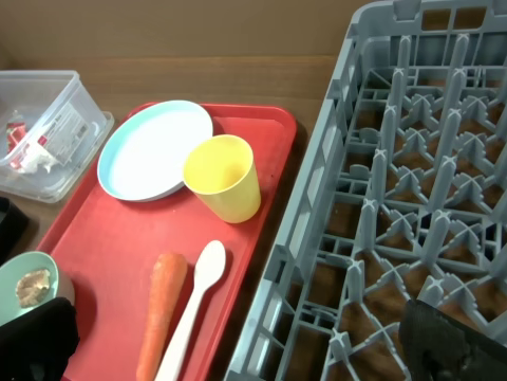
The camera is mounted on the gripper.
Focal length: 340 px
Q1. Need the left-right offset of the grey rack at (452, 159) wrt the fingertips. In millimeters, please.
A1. right 168

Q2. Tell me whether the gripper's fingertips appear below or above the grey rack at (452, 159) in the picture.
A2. below

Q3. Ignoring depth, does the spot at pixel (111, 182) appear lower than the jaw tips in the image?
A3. no

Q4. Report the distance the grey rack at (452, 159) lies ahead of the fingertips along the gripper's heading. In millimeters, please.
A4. 183

